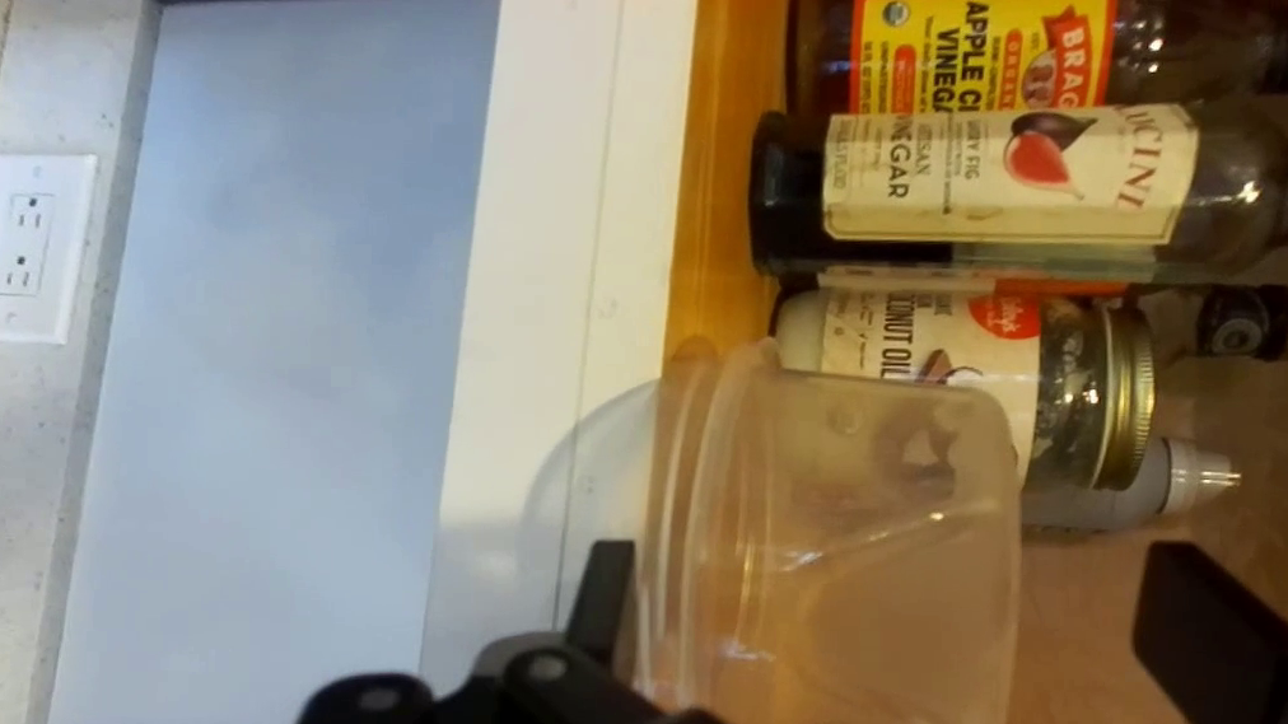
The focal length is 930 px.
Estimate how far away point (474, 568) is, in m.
0.212
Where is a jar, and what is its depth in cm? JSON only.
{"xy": [1050, 351], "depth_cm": 33.0}
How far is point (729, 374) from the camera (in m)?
0.200
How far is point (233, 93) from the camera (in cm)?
60.4
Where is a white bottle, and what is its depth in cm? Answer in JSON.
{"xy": [1186, 475], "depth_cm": 39.4}
